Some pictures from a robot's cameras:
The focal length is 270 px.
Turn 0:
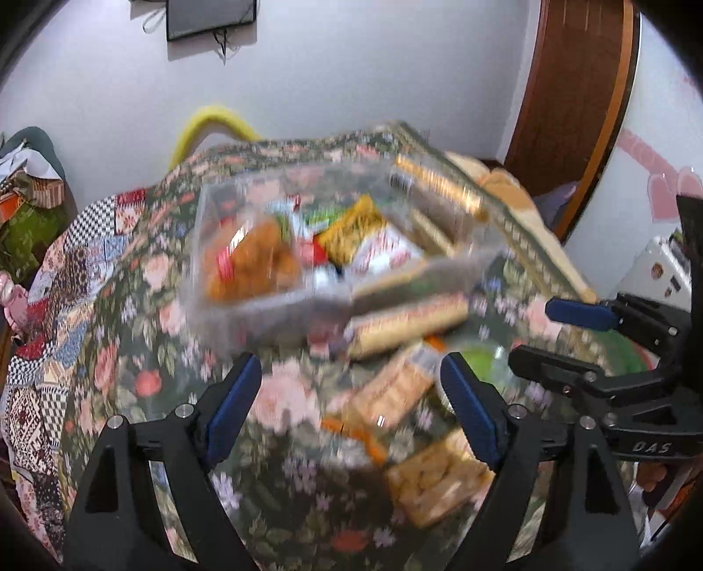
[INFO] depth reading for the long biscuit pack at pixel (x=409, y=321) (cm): 19
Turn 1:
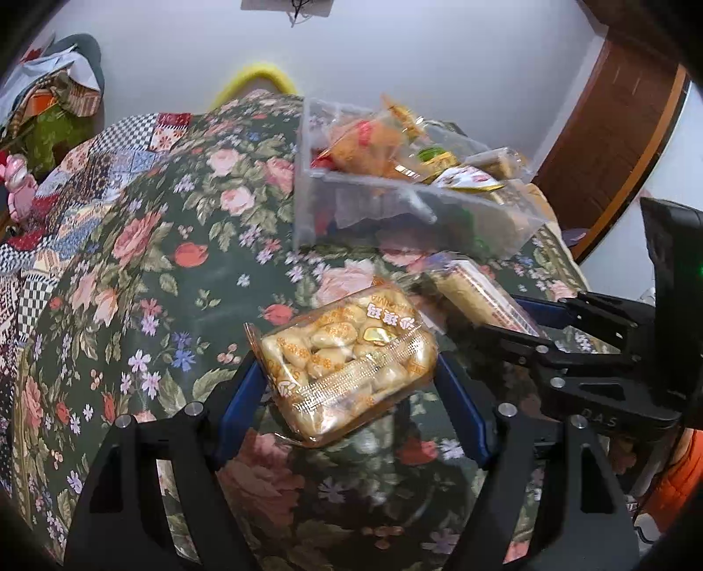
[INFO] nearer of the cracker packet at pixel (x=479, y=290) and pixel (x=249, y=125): cracker packet at pixel (x=479, y=290)
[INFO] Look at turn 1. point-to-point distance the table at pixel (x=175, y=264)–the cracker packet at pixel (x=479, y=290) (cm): 21
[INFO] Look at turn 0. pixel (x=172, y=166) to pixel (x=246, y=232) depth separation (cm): 88
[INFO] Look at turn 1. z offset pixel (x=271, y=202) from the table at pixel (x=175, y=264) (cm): 7
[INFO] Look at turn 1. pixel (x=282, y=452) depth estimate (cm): 11
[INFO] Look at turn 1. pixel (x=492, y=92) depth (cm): 121
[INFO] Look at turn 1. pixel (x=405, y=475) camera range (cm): 11
